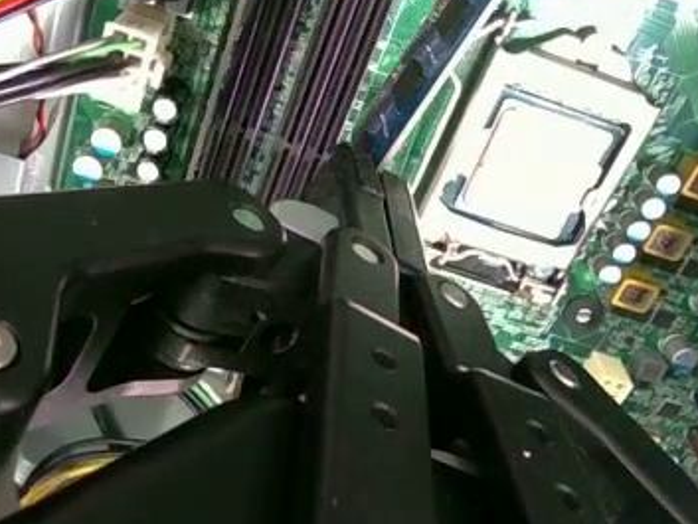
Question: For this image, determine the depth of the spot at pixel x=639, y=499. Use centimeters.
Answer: 10.2

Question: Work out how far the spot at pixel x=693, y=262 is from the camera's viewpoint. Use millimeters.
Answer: 227

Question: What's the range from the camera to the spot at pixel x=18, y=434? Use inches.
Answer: 2.8

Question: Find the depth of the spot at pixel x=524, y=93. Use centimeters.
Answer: 19.6

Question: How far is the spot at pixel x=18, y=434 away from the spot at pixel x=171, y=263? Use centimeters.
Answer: 3.4

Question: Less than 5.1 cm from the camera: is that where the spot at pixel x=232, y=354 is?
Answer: No.

